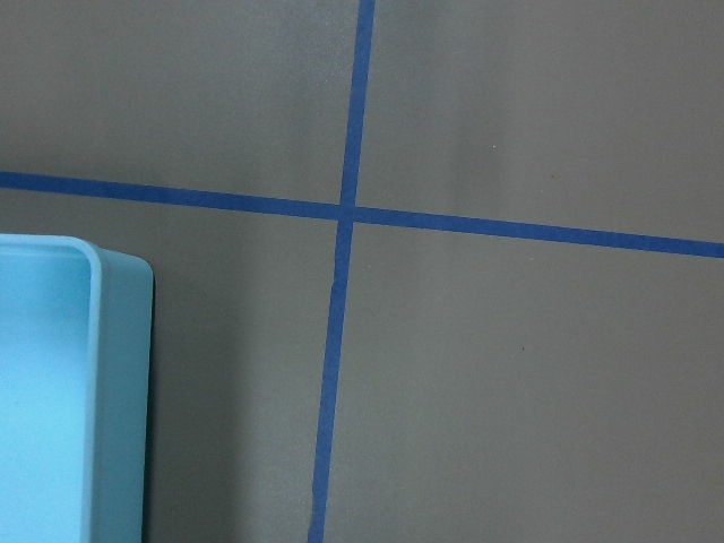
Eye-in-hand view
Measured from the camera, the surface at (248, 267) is 0.338 m away.
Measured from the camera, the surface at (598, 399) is 0.358 m away.
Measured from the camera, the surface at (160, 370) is 0.336 m away.
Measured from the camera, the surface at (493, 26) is 0.346 m away.
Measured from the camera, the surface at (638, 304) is 0.358 m away.
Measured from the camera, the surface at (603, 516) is 0.361 m away.
